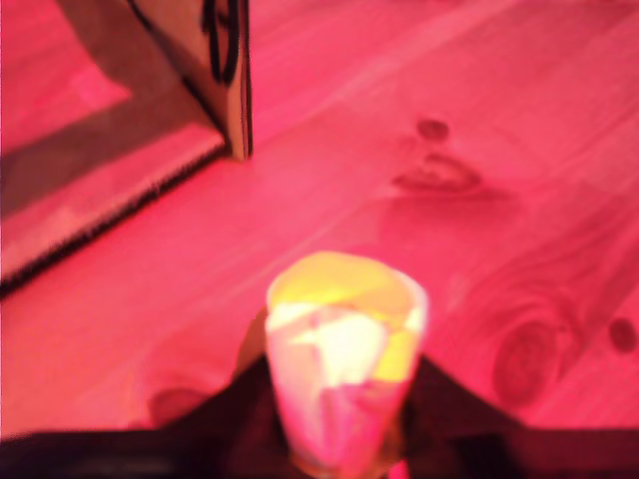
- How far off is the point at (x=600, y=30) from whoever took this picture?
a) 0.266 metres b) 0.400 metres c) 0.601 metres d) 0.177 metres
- a
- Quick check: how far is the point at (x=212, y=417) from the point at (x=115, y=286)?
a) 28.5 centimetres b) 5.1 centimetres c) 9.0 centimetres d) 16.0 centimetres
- c
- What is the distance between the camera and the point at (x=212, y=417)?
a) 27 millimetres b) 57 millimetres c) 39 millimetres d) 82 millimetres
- d
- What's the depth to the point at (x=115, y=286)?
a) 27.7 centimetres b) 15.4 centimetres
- b
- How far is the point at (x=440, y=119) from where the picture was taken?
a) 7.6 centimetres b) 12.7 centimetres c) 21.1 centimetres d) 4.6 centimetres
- c
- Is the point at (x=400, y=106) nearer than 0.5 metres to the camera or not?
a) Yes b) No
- a
